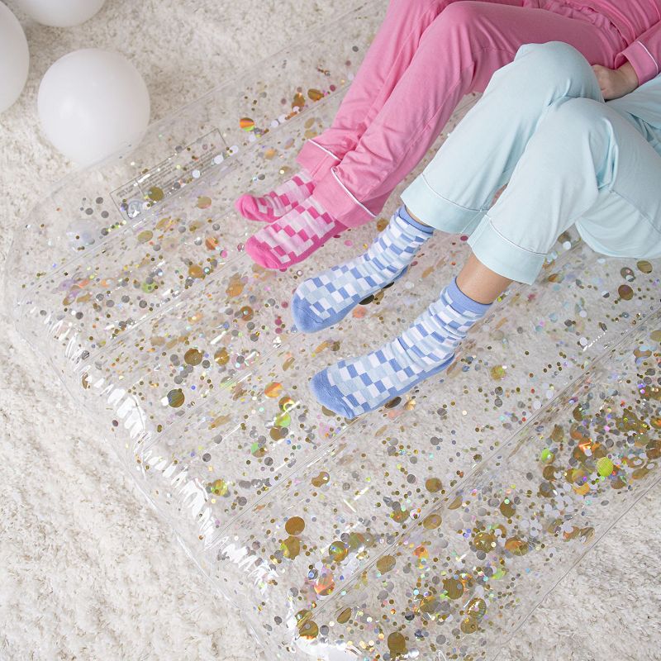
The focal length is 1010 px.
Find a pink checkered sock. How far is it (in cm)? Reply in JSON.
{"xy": [293, 235], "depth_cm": 175.3}
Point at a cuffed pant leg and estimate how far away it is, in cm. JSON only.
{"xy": [497, 135], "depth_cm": 150.3}
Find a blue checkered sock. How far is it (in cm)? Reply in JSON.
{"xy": [399, 358], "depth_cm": 168.2}
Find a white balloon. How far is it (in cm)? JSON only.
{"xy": [92, 104], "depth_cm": 184.8}
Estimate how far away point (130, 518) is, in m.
1.946
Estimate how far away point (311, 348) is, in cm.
181.0
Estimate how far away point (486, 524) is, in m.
1.704
